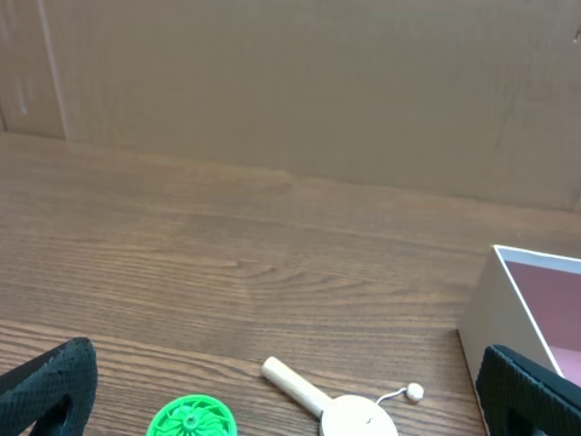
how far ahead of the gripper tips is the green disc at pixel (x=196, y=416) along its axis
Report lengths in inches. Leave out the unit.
3.4
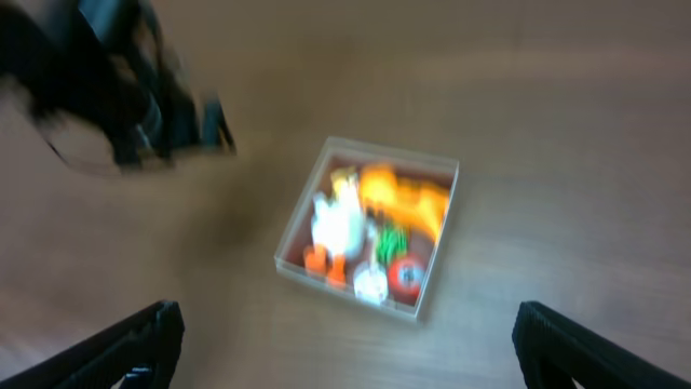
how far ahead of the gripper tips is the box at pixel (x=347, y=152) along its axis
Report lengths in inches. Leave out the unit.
16.7
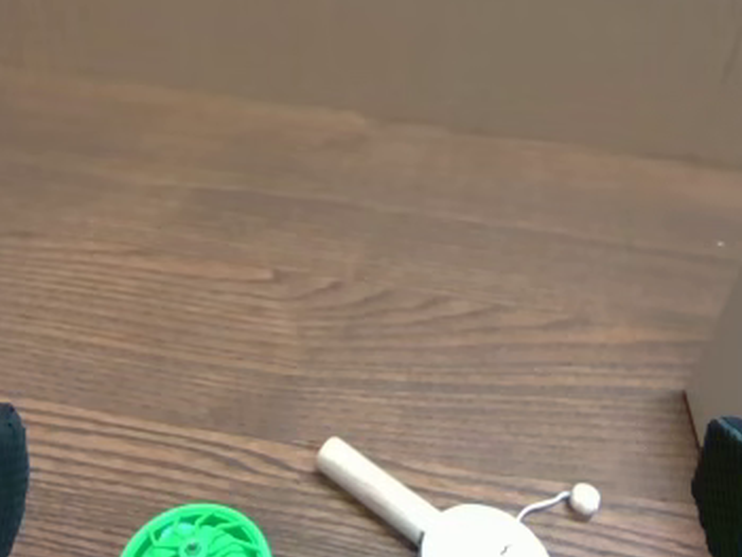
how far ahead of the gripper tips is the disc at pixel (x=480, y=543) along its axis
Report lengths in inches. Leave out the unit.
4.0
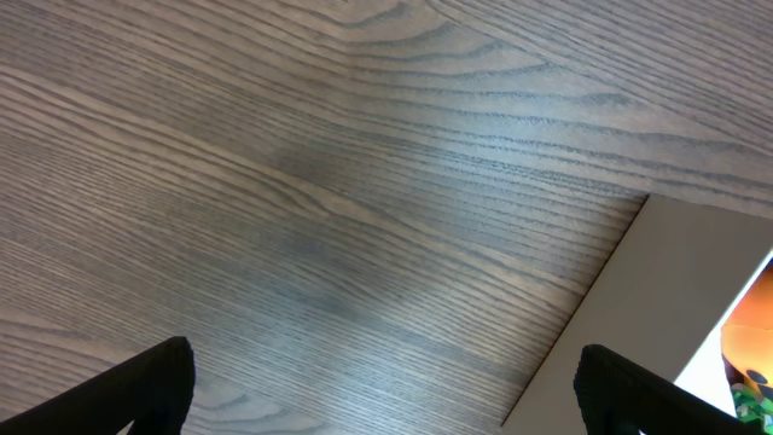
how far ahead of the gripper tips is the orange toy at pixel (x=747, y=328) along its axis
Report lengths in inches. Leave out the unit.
3.6
